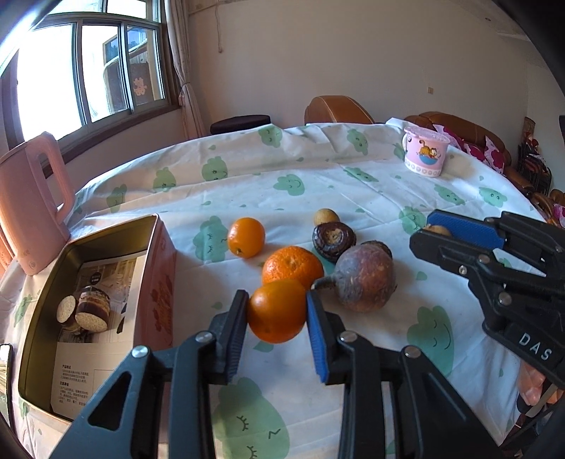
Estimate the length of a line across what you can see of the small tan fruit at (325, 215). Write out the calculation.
Physical size ≈ 2.4 cm
Endpoints: (313, 218), (336, 213)
Apparent size = √((336 − 313)² + (218 − 213)²) = 24 px
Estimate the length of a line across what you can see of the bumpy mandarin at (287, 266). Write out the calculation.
Physical size ≈ 4.3 cm
Endpoints: (264, 263), (323, 271)
Apparent size = √((323 − 264)² + (271 − 263)²) = 60 px
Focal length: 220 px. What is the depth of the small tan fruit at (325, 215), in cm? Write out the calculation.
Distance = focal length × physical size ÷ apparent size = 220 × 2.4 ÷ 24 = 22.0 cm
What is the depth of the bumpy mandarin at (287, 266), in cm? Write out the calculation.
Distance = focal length × physical size ÷ apparent size = 220 × 4.3 ÷ 60 = 15.8 cm
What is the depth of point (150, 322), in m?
0.118
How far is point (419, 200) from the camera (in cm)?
26.6
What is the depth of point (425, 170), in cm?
33.4
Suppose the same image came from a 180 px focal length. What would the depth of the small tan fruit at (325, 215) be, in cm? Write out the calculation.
Distance = focal length × physical size ÷ apparent size = 180 × 2.4 ÷ 24 = 18.0 cm
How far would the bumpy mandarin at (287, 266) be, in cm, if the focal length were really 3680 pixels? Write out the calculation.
Distance = focal length × physical size ÷ apparent size = 3680 × 4.3 ÷ 60 = 263.7 cm
